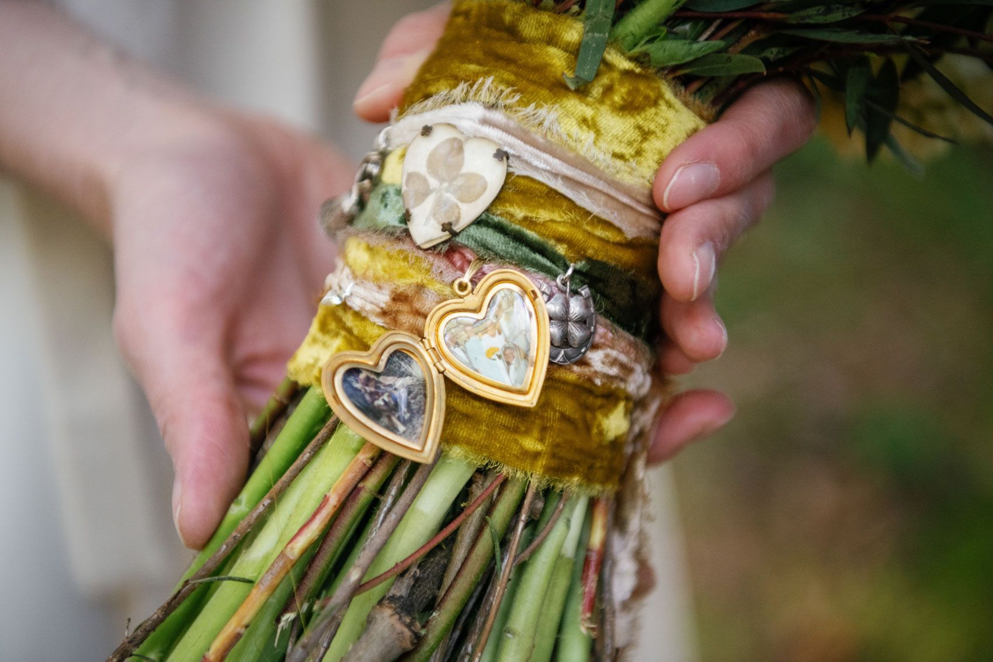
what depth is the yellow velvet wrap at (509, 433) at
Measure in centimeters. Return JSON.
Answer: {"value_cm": 20.7}
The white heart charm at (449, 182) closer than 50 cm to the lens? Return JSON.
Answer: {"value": true}
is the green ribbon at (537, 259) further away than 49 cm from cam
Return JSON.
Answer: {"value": false}
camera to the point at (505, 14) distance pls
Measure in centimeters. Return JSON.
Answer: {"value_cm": 21.8}
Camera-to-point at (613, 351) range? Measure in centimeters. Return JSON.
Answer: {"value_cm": 21.4}
